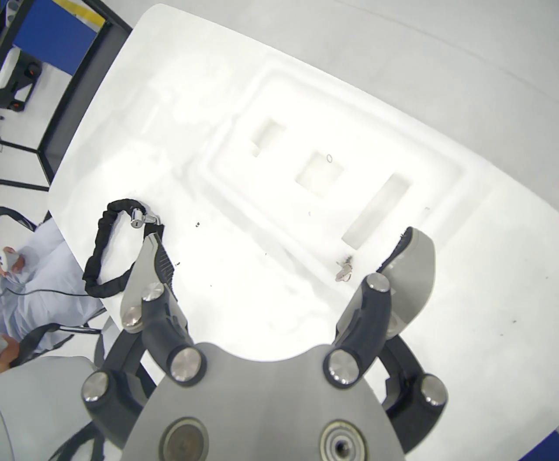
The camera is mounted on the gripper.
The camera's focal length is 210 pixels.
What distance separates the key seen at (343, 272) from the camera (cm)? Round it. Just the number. 24
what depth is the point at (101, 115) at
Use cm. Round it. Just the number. 48
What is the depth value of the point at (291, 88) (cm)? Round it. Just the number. 28
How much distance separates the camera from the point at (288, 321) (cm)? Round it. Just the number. 30
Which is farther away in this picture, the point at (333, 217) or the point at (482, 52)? point at (482, 52)
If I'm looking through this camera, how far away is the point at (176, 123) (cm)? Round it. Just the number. 39
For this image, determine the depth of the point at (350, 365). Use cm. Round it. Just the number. 6
